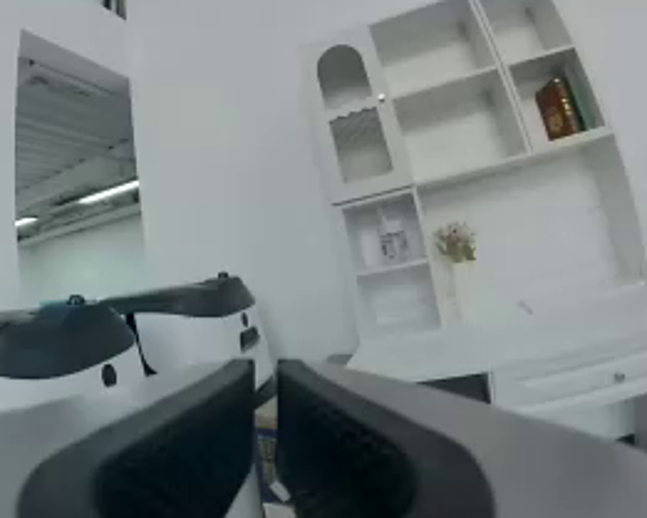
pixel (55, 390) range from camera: 0.59 m
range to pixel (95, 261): 4.90 m
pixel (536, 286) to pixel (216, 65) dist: 1.79 m
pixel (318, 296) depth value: 1.64 m
